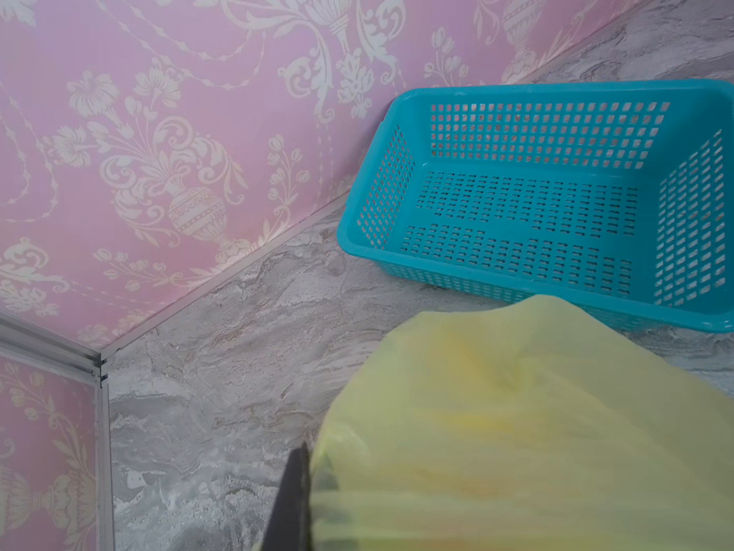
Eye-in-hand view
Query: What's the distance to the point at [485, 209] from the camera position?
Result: It's roughly 519 mm from the lens.
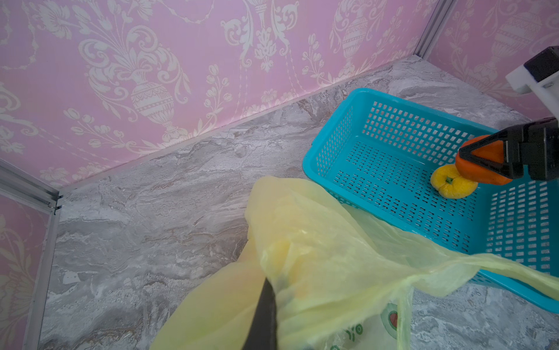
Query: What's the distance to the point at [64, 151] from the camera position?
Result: It's roughly 437 mm from the lens.
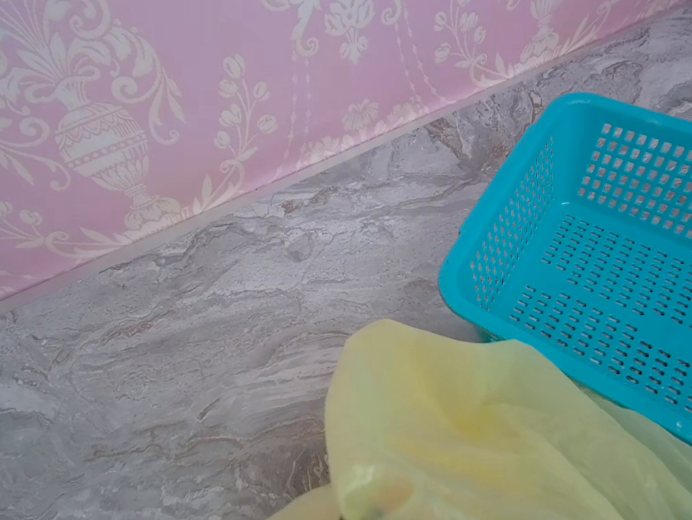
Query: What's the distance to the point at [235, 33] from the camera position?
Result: It's roughly 460 mm from the lens.
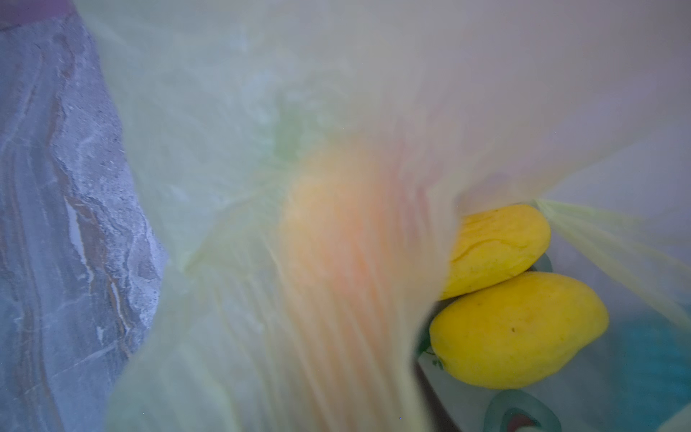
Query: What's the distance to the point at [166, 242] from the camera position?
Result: It's roughly 186 mm from the lens.
